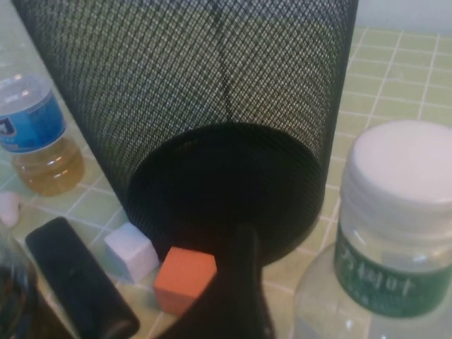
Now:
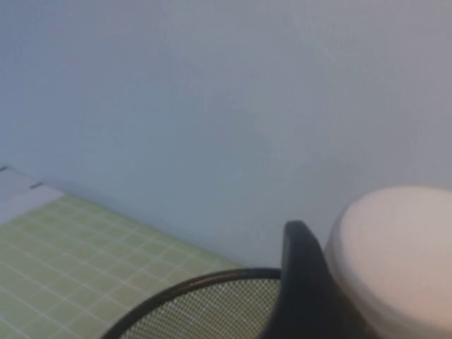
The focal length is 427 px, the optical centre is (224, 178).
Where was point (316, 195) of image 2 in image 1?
out of view
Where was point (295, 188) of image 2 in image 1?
out of view
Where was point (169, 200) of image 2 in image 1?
out of view
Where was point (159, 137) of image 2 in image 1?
out of view
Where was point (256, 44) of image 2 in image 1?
out of view
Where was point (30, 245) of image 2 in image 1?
out of view
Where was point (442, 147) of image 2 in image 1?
out of view
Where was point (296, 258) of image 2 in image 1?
on the gripper
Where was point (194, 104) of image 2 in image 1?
out of view
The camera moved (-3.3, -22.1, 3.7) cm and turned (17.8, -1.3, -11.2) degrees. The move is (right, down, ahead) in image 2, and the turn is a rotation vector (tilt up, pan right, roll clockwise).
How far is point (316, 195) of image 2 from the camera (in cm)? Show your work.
Same point in image 1: out of view, so can't triangulate
Estimated depth ≈ 63.7 cm
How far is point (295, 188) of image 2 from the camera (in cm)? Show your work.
Same point in image 1: out of view, so can't triangulate
Estimated depth ≈ 65.3 cm
